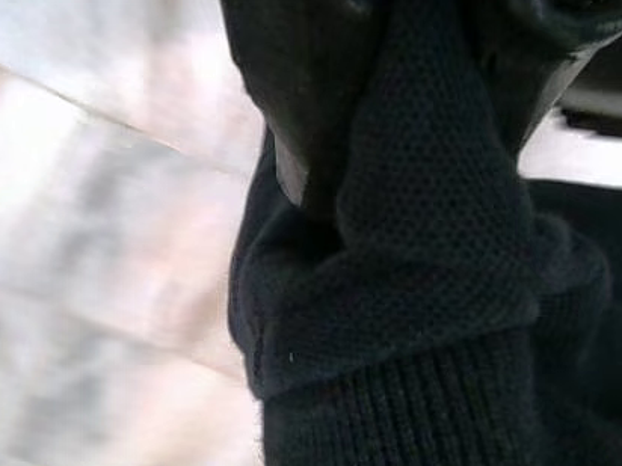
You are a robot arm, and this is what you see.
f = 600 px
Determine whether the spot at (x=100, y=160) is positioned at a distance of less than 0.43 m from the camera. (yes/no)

No

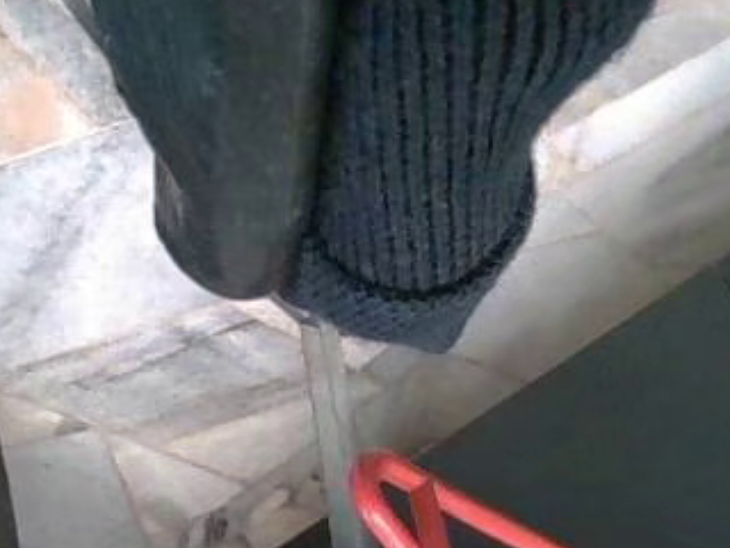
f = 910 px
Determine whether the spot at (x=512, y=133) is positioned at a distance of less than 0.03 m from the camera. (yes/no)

No

